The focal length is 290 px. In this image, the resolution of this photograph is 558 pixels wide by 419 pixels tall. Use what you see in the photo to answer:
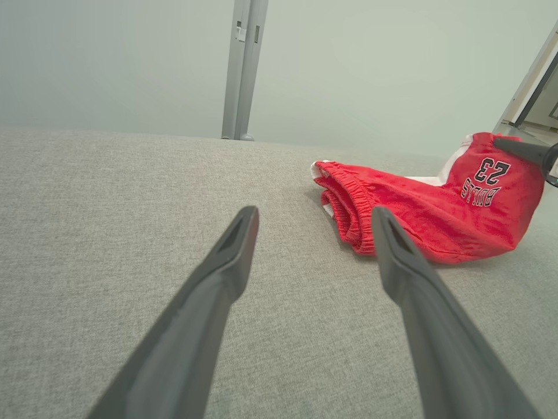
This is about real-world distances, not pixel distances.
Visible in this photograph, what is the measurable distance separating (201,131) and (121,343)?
0.615m

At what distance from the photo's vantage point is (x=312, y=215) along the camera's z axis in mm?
297

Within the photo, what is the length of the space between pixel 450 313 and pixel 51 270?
0.231 metres

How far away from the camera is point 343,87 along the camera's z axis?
0.763 m

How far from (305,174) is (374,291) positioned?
0.185m

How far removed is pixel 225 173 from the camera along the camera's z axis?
333 millimetres

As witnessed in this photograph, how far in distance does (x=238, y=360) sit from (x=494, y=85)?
1.190 metres

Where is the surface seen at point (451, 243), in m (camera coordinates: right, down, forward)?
(0.174, 0.035, 0.273)

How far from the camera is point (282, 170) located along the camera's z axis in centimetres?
36.7

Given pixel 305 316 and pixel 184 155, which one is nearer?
pixel 305 316

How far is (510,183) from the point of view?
0.975ft

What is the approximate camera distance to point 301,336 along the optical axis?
19.3cm

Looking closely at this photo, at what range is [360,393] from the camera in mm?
175

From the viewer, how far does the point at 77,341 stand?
16.7cm

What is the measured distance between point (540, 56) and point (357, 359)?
1257 millimetres

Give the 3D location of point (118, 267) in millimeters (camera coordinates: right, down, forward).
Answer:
(-111, 40, 207)

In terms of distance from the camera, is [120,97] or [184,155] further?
[120,97]

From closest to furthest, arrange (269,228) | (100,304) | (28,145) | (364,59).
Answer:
(100,304), (269,228), (28,145), (364,59)

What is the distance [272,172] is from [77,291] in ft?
0.752

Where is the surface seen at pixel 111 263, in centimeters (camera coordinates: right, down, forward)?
(-11.6, 3.8, 20.8)

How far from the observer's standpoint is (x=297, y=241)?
10.30 inches

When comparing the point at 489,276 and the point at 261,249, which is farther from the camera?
the point at 489,276

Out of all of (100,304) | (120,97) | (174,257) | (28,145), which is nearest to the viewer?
(100,304)
